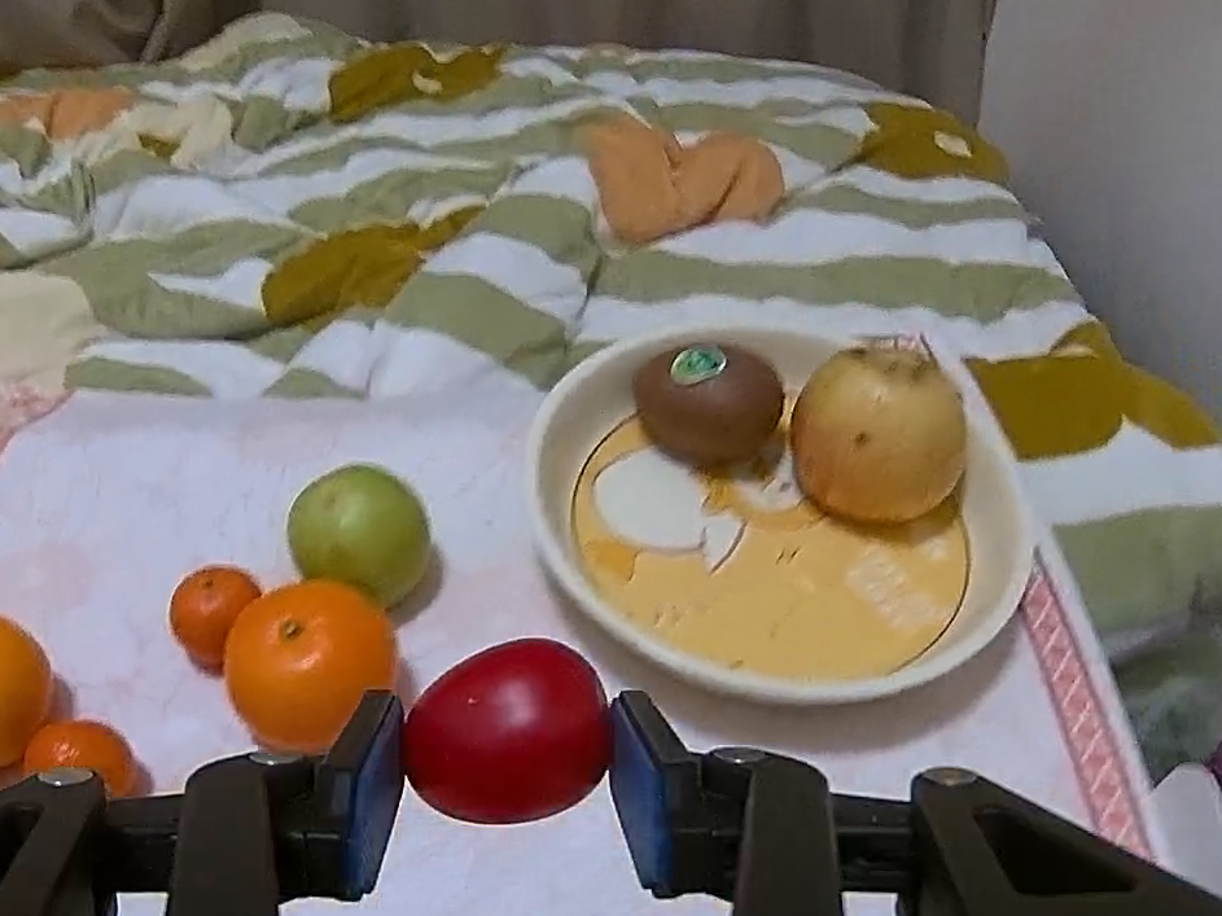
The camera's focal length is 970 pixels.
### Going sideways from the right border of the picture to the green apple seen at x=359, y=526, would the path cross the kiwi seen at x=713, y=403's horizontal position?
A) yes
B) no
A

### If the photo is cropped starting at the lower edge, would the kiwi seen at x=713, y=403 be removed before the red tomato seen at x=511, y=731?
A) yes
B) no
B

